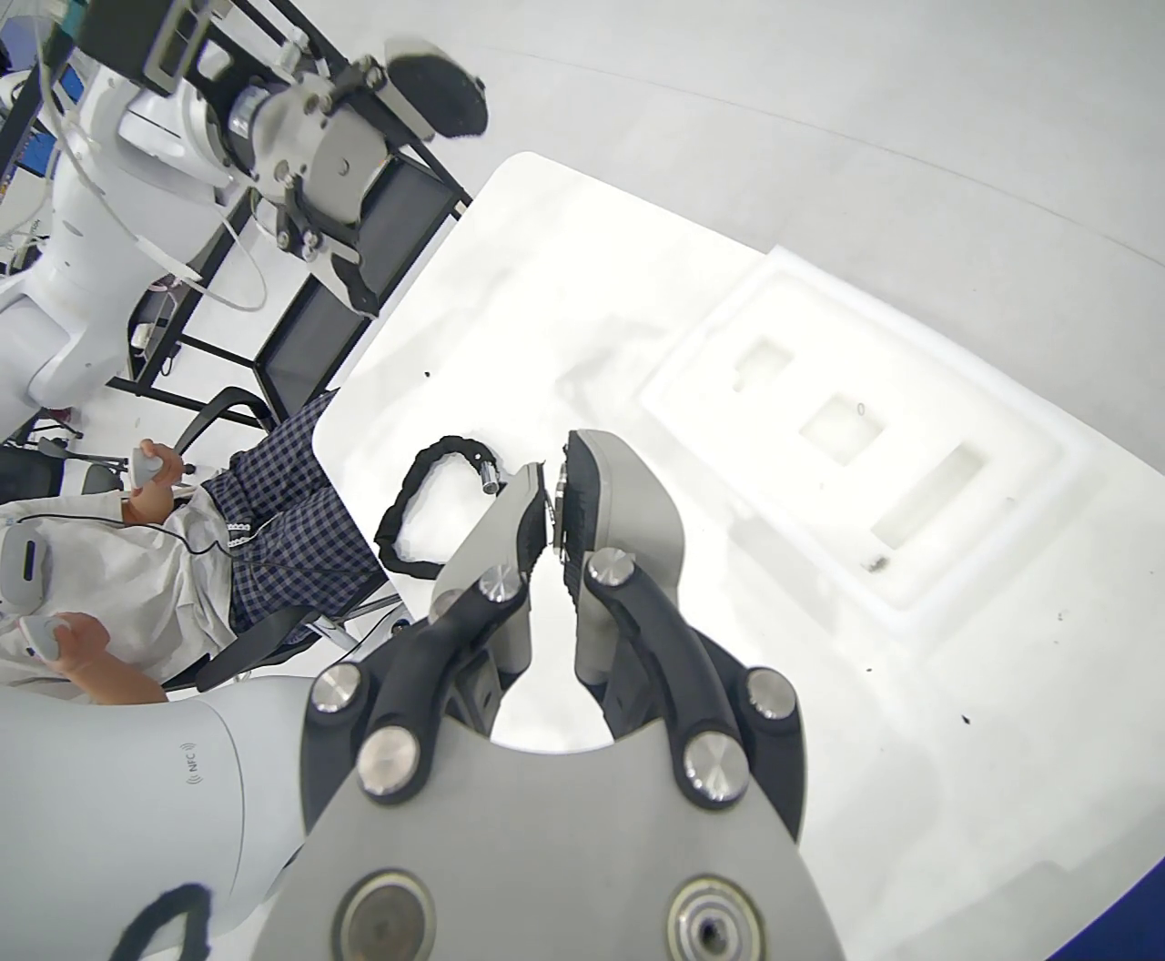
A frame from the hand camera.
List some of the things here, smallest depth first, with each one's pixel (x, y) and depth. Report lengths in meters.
1. black office chair: [264, 644]; 0.680 m
2. black metal shelf: [164, 343]; 0.890 m

